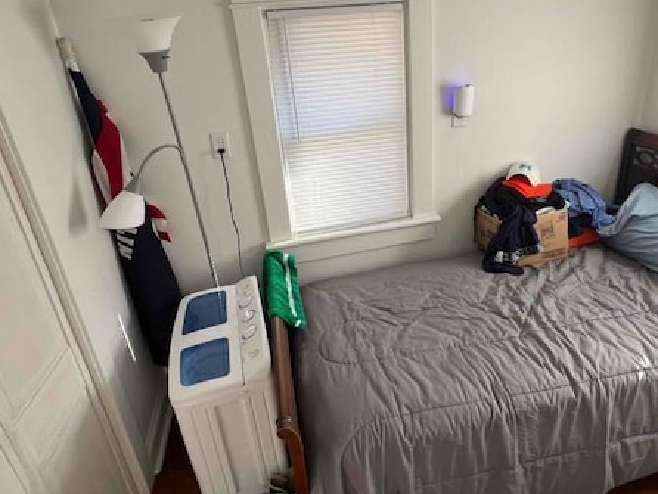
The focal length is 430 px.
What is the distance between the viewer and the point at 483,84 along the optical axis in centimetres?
212

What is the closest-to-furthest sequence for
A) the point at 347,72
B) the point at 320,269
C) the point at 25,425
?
the point at 25,425, the point at 347,72, the point at 320,269

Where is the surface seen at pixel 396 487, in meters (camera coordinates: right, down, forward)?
(0.23, 0.79, 1.50)

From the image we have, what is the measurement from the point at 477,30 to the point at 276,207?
4.41ft

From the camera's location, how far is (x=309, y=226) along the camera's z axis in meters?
2.34

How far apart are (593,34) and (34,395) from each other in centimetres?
286

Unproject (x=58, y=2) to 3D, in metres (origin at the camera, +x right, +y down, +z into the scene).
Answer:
(-1.04, -0.96, 1.66)

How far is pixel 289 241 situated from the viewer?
227 centimetres

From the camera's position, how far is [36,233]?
4.66ft

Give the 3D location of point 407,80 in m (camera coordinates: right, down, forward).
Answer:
(0.40, -0.83, 2.03)

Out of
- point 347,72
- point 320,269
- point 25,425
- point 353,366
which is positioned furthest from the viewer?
point 320,269

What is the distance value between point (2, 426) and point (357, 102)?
5.75 ft

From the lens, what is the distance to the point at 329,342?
72.3 inches

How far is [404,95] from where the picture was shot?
2087 mm

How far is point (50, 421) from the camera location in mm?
1437

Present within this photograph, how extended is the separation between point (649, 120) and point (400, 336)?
6.47 ft

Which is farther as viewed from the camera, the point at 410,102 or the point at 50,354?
the point at 410,102

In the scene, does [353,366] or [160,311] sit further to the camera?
[160,311]

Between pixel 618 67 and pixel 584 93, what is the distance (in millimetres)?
233

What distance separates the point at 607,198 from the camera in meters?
2.58

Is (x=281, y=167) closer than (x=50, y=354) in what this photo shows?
No

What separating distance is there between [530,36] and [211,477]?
2.45 metres

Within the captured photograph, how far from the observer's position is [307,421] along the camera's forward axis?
1.59m
